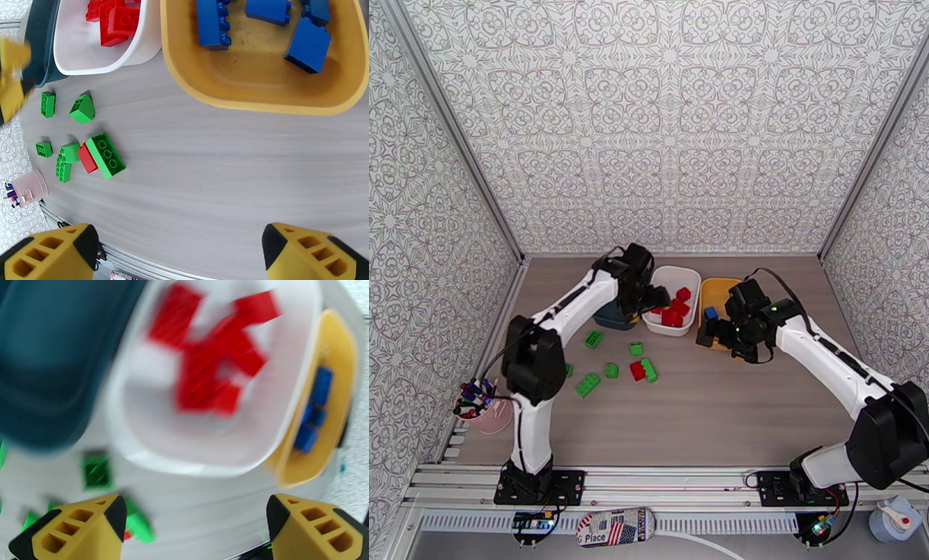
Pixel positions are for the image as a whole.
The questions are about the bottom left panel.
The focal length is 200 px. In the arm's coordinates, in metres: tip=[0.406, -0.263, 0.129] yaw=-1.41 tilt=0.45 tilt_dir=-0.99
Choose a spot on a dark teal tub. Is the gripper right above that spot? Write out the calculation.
Dark teal tub: at (41, 363)
Spot straight below the gripper: (164, 465)
Offset right in the image ≈ -0.096 m
Offset up in the image ≈ 0.080 m
Image right, in the arm's axes = (cos(yaw), sin(yaw)) = (cos(-1.41), sin(-1.41)) = (0.160, -0.987)
Image up, in the arm's axes = (-sin(yaw), cos(yaw)) = (0.987, 0.160)
Move = offset right × image right + offset up × image up = -0.096 × (0.160, -0.987) + 0.080 × (0.987, 0.160) = (0.064, 0.108) m
Target = tip + move = (0.406, -0.263) + (0.064, 0.108) = (0.470, -0.155) m
Length of the move = √(0.064² + 0.108²) = 0.126 m
Lined up (within 0.02 m)? 0.126 ≥ 0.02, so no
